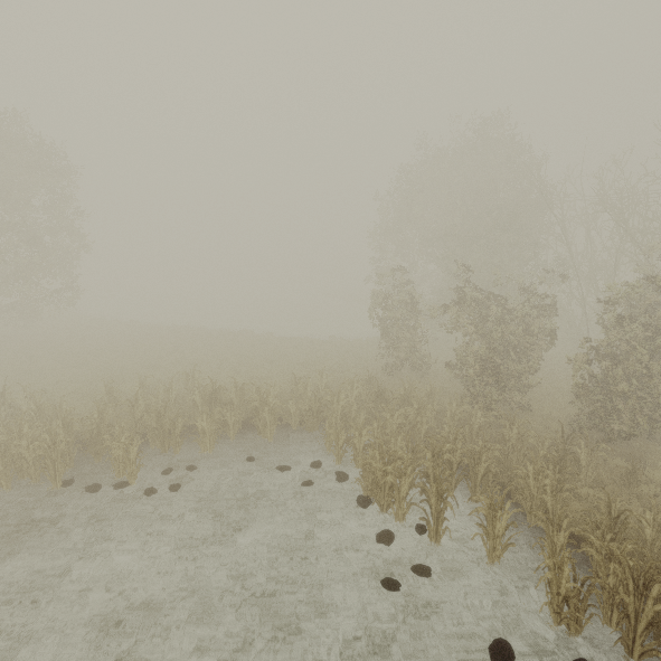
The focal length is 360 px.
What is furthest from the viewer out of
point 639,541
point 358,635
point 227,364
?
point 227,364

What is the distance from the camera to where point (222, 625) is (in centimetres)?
670

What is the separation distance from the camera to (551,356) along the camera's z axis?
24.1 metres

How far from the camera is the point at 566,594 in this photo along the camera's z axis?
248 inches

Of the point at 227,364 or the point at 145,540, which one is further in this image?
the point at 227,364

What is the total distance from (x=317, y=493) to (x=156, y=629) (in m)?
4.66

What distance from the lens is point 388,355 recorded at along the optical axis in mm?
20003

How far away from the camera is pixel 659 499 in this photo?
31.5 ft

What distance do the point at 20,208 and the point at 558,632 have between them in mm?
29731

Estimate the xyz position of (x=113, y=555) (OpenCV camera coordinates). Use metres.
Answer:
(-4.80, 4.96, 8.10)

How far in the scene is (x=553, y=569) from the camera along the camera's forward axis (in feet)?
20.5

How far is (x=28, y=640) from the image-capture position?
20.8 ft

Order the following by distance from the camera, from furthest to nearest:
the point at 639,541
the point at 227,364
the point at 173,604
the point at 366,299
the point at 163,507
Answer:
the point at 366,299 > the point at 227,364 > the point at 163,507 > the point at 639,541 > the point at 173,604

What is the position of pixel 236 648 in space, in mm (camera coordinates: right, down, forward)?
(-1616, 5463, 6342)

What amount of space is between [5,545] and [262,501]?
18.8ft

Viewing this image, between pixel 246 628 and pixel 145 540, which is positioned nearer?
pixel 246 628

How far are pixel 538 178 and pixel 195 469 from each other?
21.7 metres

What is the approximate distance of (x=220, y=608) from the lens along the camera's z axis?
7.00 metres

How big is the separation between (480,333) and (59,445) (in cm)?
1393

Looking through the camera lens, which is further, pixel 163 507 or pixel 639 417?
pixel 639 417

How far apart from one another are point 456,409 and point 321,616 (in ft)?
24.6

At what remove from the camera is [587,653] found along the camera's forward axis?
20.6 ft

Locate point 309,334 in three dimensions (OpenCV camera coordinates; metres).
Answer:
(-1.92, 0.38, 32.47)
